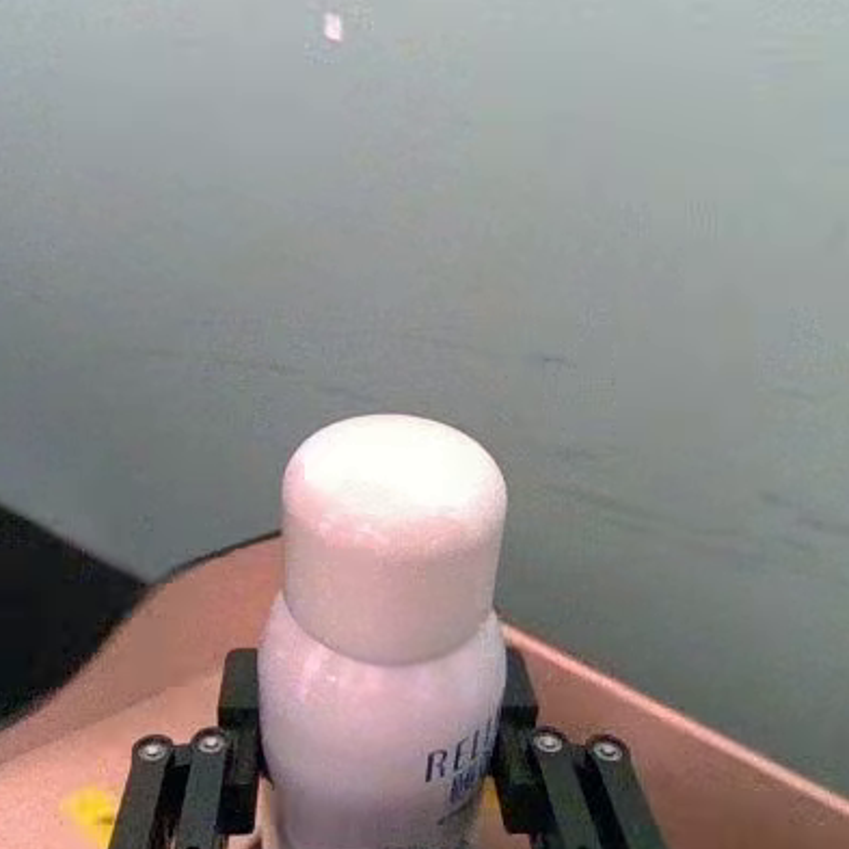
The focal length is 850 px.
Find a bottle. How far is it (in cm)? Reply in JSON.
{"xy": [379, 653], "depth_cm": 12.3}
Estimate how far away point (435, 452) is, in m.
0.126
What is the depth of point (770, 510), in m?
0.338
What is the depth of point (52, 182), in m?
0.588
